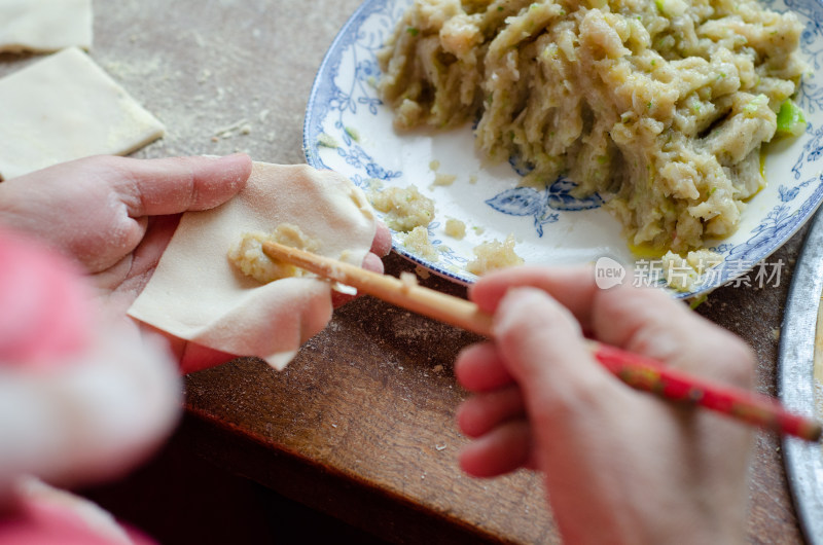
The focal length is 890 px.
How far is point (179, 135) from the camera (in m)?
0.440
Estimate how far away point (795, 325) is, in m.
0.340
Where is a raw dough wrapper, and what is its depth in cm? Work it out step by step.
Position in the image: (240, 298)
Opposite edges: (168, 331), (359, 189)
Span in pixels = √((359 - 168)² + (331 - 189)²) = 238 px
True span ≈ 8.5 cm
Distance from the camera = focal length × true span / span in pixels = 890 × 8.5 / 238 = 31.8 cm
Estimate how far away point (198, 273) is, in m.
0.319
